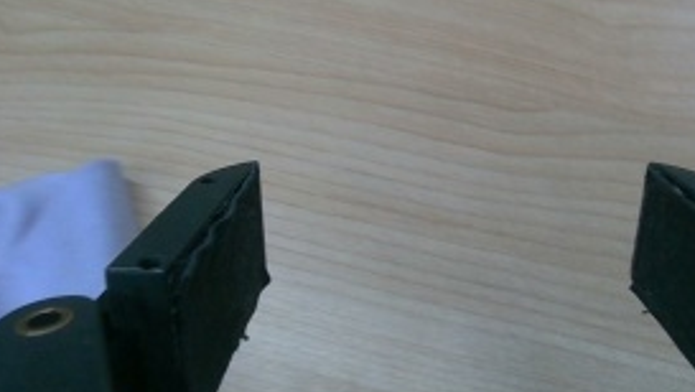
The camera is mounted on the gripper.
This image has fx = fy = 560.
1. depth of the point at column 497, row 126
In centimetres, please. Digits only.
17.7
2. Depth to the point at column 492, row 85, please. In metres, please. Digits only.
0.186
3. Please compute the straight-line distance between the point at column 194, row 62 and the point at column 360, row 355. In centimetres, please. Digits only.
12.9
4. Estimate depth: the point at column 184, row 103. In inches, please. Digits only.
7.9
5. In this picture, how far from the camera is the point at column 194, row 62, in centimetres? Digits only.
21.3
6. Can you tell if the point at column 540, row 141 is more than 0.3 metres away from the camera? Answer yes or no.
no
